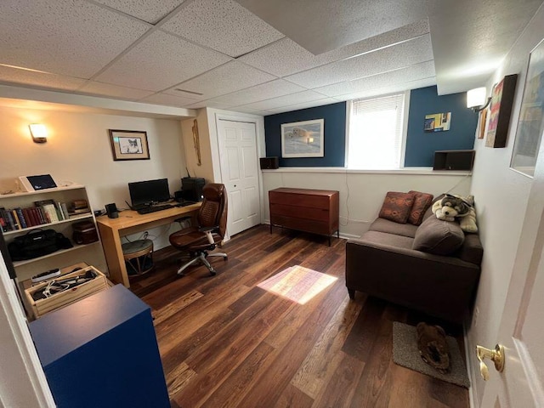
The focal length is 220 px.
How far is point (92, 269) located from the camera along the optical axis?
1.86 meters

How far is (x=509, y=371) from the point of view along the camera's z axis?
0.54m

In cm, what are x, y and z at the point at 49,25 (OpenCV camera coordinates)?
(-114, -91, 114)

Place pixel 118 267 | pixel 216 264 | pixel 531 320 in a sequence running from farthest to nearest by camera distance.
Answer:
1. pixel 216 264
2. pixel 118 267
3. pixel 531 320

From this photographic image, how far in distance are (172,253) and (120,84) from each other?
7.69 ft

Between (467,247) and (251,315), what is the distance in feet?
6.01

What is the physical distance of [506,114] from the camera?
1321 millimetres

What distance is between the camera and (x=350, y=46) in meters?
1.57

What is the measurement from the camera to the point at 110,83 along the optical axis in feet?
6.77

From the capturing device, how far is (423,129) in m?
2.94

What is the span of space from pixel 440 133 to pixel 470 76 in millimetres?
898

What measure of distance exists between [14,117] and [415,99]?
463 cm

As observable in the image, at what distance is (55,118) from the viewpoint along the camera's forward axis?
2.58 m

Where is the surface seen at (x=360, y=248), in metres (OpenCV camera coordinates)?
(0.80, 0.40, 2.01)

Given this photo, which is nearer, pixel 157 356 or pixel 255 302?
pixel 157 356

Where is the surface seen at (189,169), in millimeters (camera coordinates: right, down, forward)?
(-1439, -598, 3873)

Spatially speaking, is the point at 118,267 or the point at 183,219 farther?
the point at 183,219

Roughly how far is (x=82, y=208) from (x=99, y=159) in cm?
72

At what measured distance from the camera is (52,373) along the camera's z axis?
82cm

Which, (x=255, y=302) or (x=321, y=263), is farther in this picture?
(x=321, y=263)

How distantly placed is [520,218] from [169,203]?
142 inches

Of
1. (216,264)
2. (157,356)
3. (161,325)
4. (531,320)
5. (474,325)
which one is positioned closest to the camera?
(531,320)

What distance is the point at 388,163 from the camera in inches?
130
